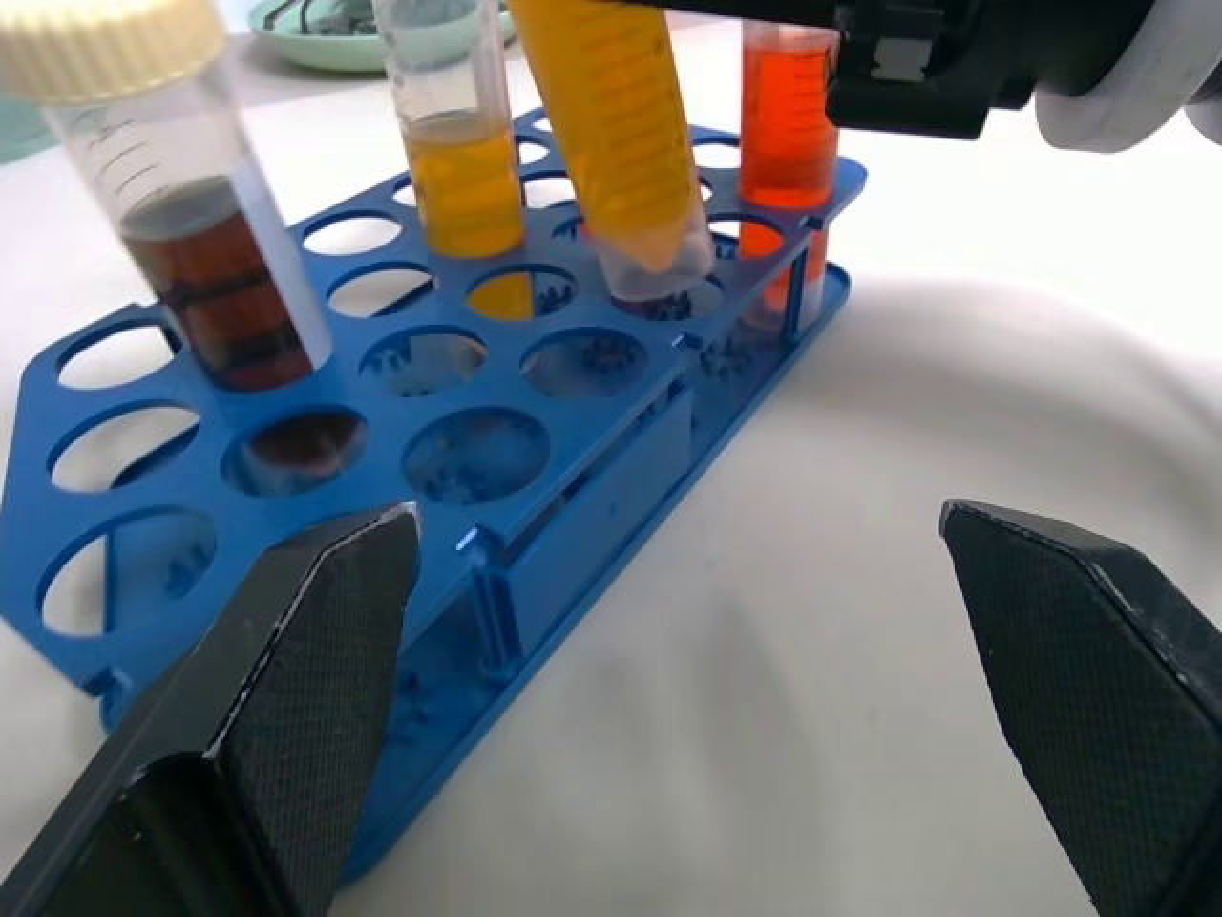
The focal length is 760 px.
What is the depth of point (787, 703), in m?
0.153
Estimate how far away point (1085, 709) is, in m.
0.072
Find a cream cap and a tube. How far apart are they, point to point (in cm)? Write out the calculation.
Cream cap: pixel (69, 52), depth ≈ 11.1 cm
Tube: pixel (600, 56), depth ≈ 14.2 cm
Difference across the image ≈ 7.9 cm
Depth difference = 14.2 - 11.1 = 3.1 cm
Straight-line distance = √(difference across the image² + depth difference²) = √(7.9² + 3.1²) = 8.5 cm
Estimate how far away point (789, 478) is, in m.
0.201
